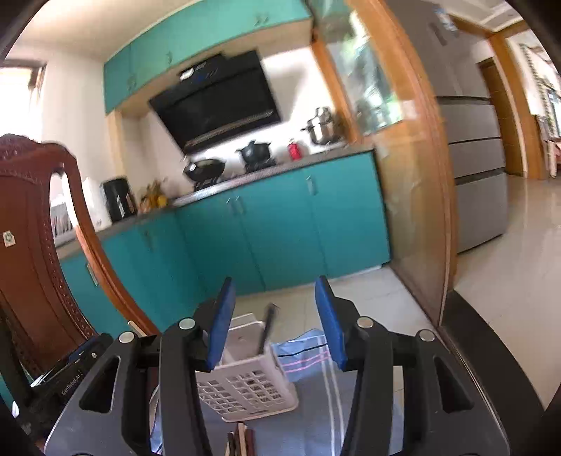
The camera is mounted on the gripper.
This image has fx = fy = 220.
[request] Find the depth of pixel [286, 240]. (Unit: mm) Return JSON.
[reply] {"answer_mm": 1283}
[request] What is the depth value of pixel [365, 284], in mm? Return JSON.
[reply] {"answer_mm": 1198}
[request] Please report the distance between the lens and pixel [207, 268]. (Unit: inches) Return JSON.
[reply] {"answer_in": 54.5}
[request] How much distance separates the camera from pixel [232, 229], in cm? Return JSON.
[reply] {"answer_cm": 129.6}
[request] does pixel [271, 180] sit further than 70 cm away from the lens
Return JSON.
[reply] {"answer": true}
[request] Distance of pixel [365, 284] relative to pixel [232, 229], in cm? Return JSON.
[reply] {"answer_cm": 87.9}
